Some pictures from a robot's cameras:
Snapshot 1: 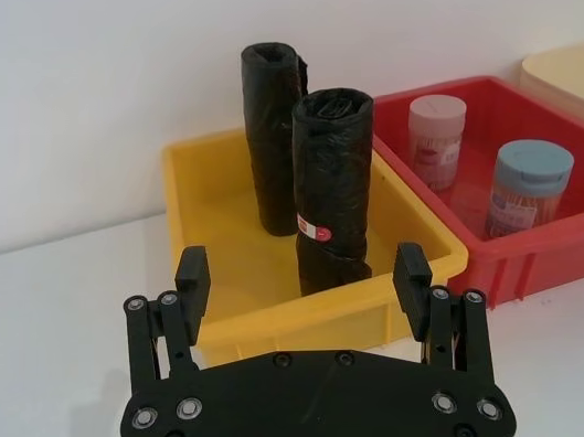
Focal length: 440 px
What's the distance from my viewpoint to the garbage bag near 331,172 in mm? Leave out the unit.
231
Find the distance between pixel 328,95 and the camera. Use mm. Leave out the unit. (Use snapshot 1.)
244
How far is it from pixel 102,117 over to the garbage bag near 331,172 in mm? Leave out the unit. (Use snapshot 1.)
227
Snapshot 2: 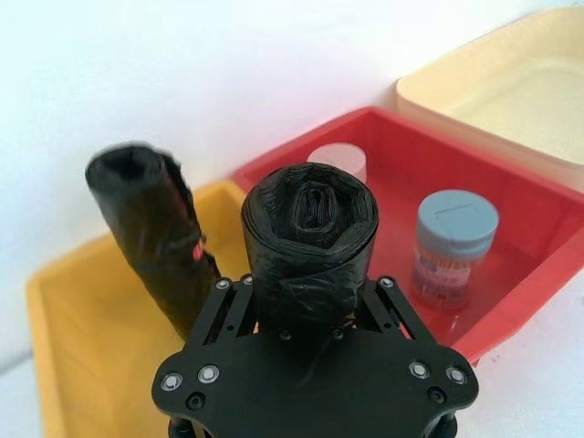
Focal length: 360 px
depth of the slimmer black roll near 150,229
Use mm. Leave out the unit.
192
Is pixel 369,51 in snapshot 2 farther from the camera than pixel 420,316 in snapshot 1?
yep
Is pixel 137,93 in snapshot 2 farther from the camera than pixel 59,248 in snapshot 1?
nope
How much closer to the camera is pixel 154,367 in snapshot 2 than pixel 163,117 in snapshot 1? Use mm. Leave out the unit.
107
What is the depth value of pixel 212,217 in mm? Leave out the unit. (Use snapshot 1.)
426
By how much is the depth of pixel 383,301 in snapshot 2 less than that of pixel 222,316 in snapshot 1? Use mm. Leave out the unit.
189
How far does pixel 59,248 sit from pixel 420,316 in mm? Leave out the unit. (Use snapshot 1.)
368
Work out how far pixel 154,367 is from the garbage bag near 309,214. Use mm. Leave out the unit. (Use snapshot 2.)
224
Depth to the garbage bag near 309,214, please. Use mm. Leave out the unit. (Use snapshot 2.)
115
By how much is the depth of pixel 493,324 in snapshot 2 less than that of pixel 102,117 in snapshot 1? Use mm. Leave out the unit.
164
